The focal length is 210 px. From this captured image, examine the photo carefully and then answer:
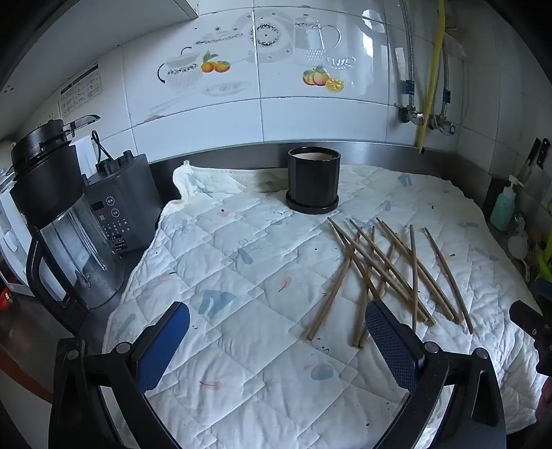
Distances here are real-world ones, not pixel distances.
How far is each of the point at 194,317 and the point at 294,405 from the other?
159mm

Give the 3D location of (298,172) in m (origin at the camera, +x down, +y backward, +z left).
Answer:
(-0.125, -0.380, -0.042)

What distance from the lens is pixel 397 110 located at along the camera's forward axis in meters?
0.428

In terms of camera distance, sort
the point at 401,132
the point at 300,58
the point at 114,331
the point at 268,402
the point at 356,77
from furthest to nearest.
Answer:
the point at 401,132
the point at 356,77
the point at 300,58
the point at 114,331
the point at 268,402

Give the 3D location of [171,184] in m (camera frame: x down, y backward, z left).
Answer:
(-0.135, -0.458, 0.253)

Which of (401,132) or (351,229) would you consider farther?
(401,132)

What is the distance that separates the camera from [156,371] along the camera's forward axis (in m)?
0.065

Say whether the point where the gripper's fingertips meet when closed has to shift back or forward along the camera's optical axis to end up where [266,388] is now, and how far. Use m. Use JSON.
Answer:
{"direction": "forward", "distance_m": 0.044}

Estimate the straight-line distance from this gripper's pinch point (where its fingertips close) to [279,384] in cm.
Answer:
11.9

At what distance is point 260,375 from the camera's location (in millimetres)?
185

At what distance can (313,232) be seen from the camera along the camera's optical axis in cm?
36.6

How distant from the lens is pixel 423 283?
10.12 inches

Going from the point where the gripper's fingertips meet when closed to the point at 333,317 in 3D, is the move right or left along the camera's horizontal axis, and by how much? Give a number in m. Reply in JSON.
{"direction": "right", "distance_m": 0.068}

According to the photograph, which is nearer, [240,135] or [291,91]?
[291,91]

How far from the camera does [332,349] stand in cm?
20.3

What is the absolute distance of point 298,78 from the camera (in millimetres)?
380

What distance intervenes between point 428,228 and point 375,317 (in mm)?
385

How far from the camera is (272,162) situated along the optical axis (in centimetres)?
47.9

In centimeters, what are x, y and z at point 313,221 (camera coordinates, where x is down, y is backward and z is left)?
(-3.4, -39.5, -6.9)

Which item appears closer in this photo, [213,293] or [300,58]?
[213,293]

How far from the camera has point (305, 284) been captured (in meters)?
0.278

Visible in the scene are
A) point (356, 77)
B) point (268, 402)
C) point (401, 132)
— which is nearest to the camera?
point (268, 402)

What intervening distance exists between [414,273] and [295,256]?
0.184 meters

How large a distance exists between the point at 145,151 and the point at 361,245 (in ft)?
1.784

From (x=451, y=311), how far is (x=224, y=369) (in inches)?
11.82

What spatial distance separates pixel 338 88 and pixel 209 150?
0.345m

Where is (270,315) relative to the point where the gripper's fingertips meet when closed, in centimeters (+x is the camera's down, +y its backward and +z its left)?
(5.6, -11.4, 0.7)
